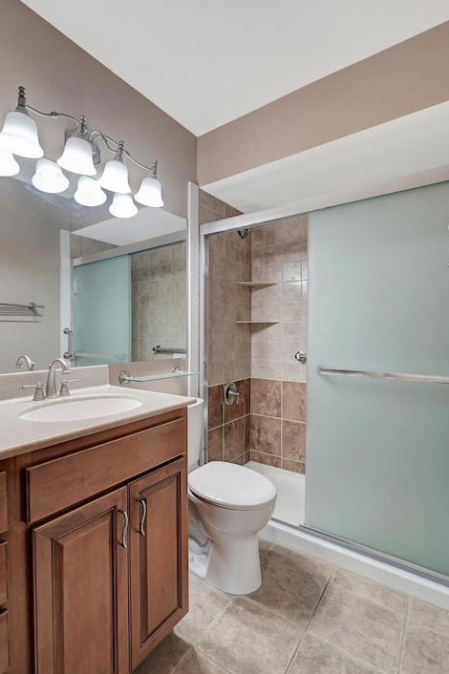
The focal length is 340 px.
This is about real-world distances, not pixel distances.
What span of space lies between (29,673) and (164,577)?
454 millimetres

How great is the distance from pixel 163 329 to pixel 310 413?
957mm

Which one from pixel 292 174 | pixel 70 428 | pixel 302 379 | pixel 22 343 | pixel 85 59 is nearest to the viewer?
pixel 70 428

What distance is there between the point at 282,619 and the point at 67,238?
185 centimetres

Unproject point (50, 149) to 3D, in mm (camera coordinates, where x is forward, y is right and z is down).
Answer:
(1398, -733, -775)

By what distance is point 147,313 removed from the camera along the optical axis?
1856 millimetres

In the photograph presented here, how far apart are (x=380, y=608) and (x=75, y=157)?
2314 millimetres

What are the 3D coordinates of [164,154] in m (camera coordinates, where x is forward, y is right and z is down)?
(1.97, -0.35, -1.04)

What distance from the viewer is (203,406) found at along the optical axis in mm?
2168

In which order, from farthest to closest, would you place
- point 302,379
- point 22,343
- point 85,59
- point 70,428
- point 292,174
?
point 302,379, point 292,174, point 85,59, point 22,343, point 70,428

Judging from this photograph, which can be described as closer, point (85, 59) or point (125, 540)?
point (125, 540)

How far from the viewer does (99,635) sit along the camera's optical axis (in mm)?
848

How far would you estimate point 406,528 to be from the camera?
1620 mm

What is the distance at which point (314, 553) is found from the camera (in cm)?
176

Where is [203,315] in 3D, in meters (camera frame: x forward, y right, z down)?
(2.21, -0.15, -0.13)

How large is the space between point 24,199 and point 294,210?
1.31 metres

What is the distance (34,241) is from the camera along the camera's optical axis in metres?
1.32

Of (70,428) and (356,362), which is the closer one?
(70,428)

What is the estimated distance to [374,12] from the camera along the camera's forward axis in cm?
147

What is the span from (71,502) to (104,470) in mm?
113

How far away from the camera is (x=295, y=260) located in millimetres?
2746

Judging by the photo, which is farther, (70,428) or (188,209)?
(188,209)

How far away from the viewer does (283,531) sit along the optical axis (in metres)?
1.85
